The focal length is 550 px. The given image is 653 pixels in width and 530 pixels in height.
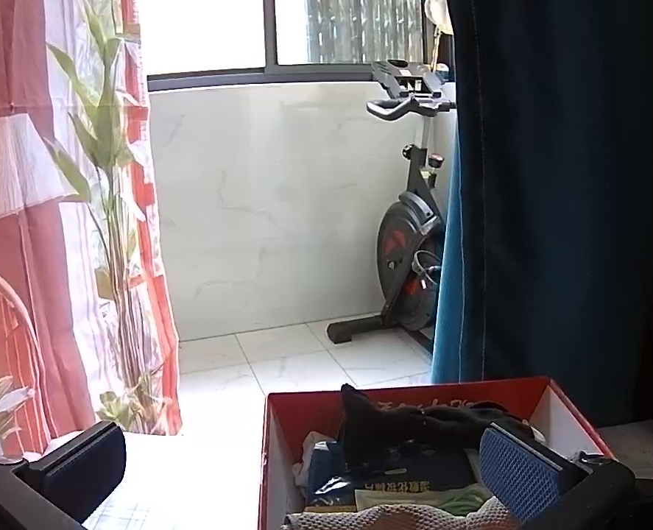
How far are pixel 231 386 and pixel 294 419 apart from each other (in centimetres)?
134.3

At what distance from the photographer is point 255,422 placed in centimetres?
160.9

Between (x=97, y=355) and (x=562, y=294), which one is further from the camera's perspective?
(x=97, y=355)

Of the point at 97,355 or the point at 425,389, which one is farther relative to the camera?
the point at 97,355

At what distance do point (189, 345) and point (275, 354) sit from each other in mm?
372

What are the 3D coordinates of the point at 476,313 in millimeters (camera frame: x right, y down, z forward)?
(183, 57, 652)

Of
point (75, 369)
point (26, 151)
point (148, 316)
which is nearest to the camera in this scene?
point (26, 151)

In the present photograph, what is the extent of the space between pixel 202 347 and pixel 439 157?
115.7 centimetres

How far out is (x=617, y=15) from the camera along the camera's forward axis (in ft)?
1.652

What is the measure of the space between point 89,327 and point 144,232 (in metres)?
0.289

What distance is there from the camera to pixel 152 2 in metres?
1.940

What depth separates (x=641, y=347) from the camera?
2.083 ft

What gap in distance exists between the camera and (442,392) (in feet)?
1.804

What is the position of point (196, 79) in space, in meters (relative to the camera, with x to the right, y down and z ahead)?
(-0.500, -0.727, 2.027)

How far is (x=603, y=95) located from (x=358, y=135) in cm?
170.2

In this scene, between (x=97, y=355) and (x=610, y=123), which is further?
(x=97, y=355)

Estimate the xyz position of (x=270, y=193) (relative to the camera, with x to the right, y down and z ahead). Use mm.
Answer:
(-219, -281, 2158)

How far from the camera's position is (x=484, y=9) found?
54.9 centimetres

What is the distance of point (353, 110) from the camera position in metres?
2.174

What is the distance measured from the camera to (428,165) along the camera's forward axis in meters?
1.820

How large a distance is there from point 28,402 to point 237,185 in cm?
157.2

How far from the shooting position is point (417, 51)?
2333 millimetres

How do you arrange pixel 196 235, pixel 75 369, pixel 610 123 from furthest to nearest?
pixel 196 235 → pixel 75 369 → pixel 610 123
